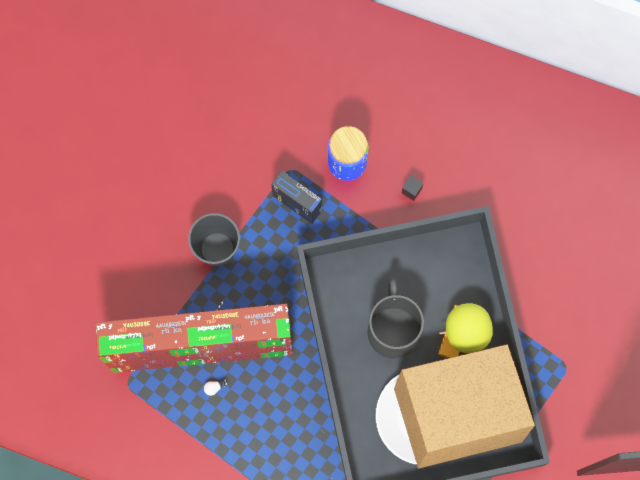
1. Estimate the distance from the camera to the block located at 412,188. [cm] Leave out the unit.
254
2. i need the depth for the jar located at 347,153
[cm] Leave out the unit.
247
3. How far away does the box located at 463,406 sit from the point where this was shot, in cm? Leave out the unit.
238
4. Please tell me the depth of the spot at 464,126 as seen from the camera. [cm] Leave out the unit.
260
5. Now find how far the box located at 463,406 is from the jar located at 347,153. [cm] Leave out the unit.
42
6. Estimate the camera's range to the spot at 34,189. [cm] Leave out the unit.
258
7. Quick one: depth of the spot at 288,22, in cm? Leave out the unit.
264
